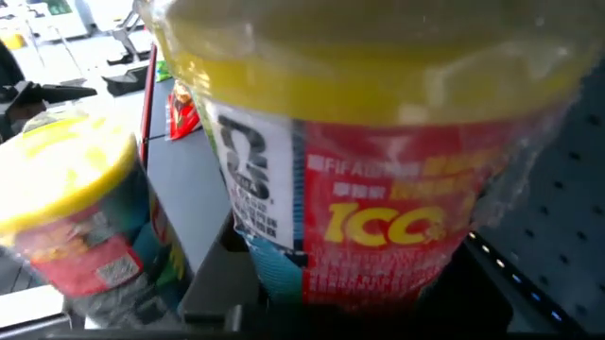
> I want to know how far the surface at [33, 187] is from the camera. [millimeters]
117 mm.
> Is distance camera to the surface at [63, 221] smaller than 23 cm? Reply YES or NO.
YES.
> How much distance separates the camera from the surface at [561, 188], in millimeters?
246 mm.
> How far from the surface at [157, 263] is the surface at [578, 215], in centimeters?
29.9 cm.
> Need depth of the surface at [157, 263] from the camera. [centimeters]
16.8 cm.
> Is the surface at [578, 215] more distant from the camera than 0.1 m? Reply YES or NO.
YES.
